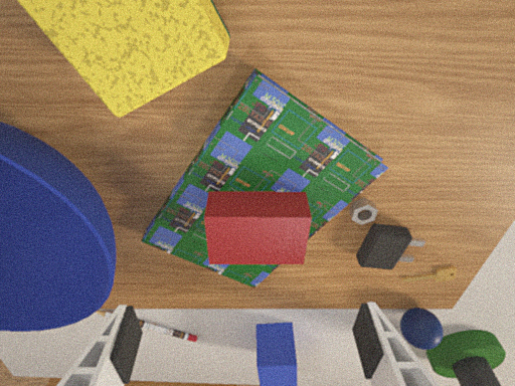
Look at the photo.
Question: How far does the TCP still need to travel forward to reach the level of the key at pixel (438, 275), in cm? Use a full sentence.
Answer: The remaining forward travel before the fingers are even with the key at pixel (438, 275) is 14.2 centimetres.

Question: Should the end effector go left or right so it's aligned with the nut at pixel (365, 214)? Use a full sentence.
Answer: Horizontally, the nut at pixel (365, 214) is offset from the gripper to the right.

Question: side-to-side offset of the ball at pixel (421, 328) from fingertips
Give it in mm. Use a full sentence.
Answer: For the fingers to line up with the ball at pixel (421, 328), the hand should shift 179 millimetres to the right.

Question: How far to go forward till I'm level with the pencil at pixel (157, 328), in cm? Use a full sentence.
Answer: Along the tool axis, the pencil at pixel (157, 328) sits beyond the tool tip by 14.2 centimetres.

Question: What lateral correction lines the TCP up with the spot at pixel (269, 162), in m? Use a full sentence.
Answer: Measured sideways from the fingers, the position of the spot at pixel (269, 162) is 0.015 metres to the right.

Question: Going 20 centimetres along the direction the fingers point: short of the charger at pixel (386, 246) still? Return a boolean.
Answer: False

